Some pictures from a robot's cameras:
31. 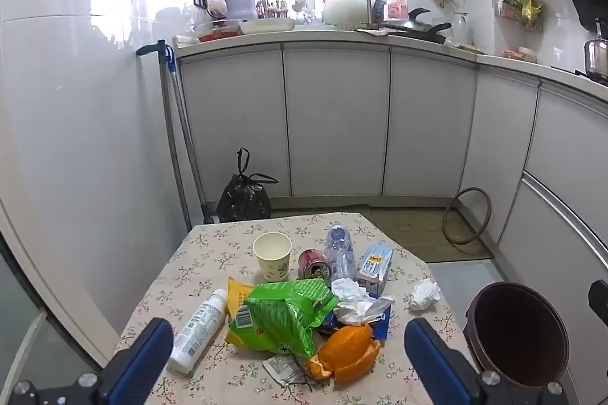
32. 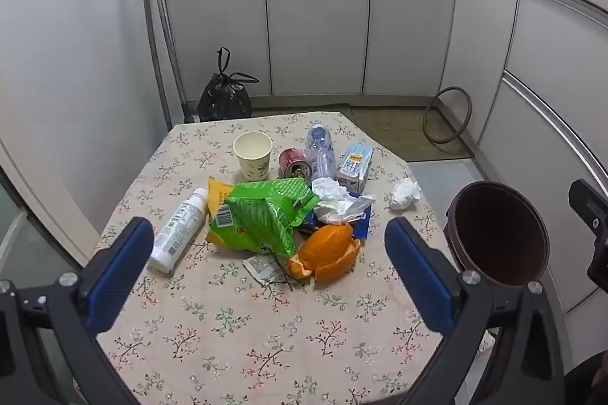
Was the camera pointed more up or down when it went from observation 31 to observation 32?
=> Down.
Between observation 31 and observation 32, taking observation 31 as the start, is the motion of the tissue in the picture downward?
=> No.
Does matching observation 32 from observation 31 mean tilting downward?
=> Yes.
